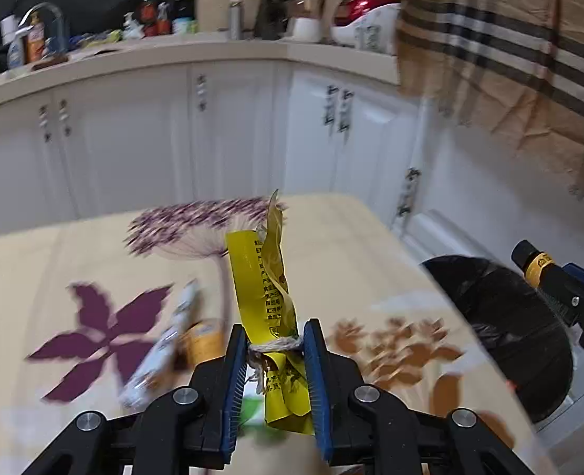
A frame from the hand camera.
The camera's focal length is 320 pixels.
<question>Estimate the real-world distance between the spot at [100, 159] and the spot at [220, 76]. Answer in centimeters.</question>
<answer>47.1 centimeters</answer>
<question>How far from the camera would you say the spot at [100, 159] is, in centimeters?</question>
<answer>88.3 centimeters</answer>
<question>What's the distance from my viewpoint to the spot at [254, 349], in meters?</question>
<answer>0.110 meters</answer>
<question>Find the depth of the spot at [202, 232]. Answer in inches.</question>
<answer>12.2 inches</answer>
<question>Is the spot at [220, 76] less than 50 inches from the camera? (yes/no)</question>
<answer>Yes</answer>
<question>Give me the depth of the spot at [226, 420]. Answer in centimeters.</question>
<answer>6.9 centimeters</answer>
